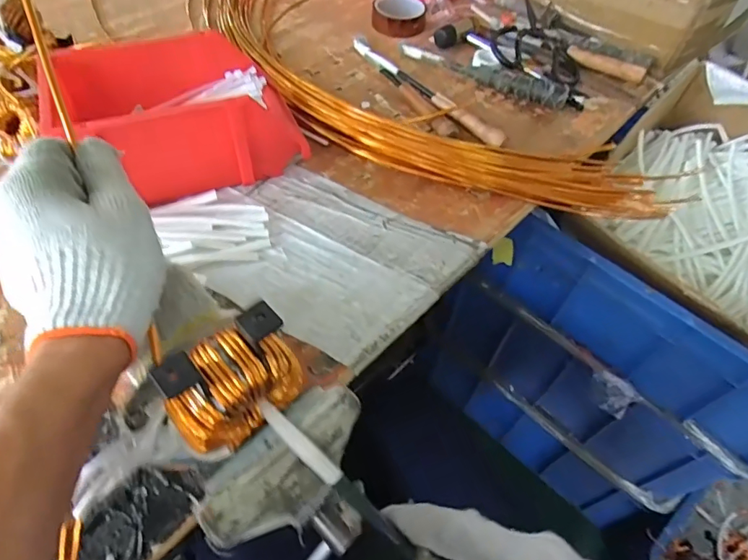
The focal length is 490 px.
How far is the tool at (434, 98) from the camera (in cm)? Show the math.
Edge pixels: (352, 42), (502, 143)
True size across the view ≈ 26.3 cm
Size in pixels = √((502 − 352)² + (143 − 42)²) = 181 px
Distance from the camera = focal length × true size ÷ size in pixels = 490 × 26.3 ÷ 181 = 71.2 cm
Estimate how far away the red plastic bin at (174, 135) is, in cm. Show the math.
Edge pixels: (75, 135), (273, 90)
True size across the view ≈ 23.4 cm
Size in pixels = √((273 − 75)² + (135 − 90)²) = 203 px
Distance from the camera = focal length × true size ÷ size in pixels = 490 × 23.4 ÷ 203 = 56.5 cm
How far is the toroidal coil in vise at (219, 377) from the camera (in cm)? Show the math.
Edge pixels: (170, 420), (291, 349)
True size across the view ≈ 7.5 cm
Size in pixels = √((291 − 170)² + (420 − 349)²) = 140 px
Distance from the camera = focal length × true size ÷ size in pixels = 490 × 7.5 ÷ 140 = 26.2 cm
